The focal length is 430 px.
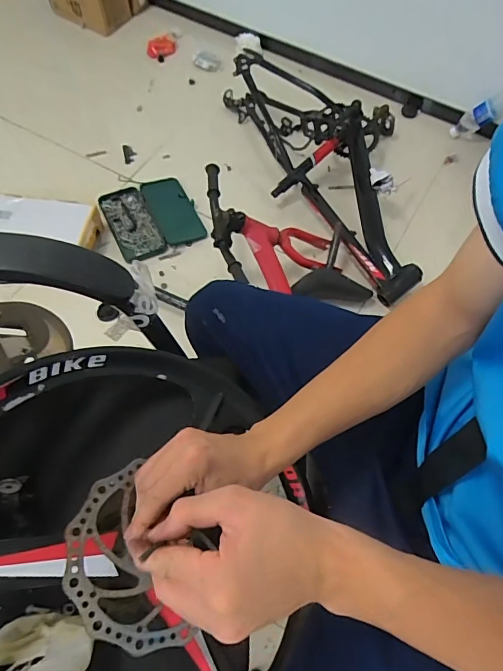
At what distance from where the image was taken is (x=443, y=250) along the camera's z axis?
1352 mm

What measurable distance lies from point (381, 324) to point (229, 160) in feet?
3.864

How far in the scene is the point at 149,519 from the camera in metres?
0.326

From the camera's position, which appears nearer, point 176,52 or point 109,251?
point 109,251

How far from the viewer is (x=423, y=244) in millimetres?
1343

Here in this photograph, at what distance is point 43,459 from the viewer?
49.7cm

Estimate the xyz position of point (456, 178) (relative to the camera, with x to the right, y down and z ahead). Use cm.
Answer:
(66.0, -49.6, 138.7)

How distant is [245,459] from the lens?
1.158 feet

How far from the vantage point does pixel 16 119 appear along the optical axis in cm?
146.2

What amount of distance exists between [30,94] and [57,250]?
1.340 metres

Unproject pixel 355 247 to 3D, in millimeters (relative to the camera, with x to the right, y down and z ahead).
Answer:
(285, -231, 1176)

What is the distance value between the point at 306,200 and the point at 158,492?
3.672ft

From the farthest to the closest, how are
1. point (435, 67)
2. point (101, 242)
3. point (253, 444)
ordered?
point (435, 67) > point (101, 242) > point (253, 444)

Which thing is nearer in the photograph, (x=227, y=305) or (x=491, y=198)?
(x=491, y=198)

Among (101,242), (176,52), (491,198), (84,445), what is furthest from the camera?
(176,52)

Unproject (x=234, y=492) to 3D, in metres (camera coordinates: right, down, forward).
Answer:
(-0.010, 0.103, 0.272)

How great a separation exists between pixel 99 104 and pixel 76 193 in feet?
1.120

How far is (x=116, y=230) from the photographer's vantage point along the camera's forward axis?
4.111 feet

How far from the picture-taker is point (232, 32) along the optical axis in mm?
1678

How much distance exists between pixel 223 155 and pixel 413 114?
0.681 metres

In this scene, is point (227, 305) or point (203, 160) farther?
point (203, 160)

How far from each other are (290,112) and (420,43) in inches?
16.59

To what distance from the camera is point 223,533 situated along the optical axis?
0.844 ft
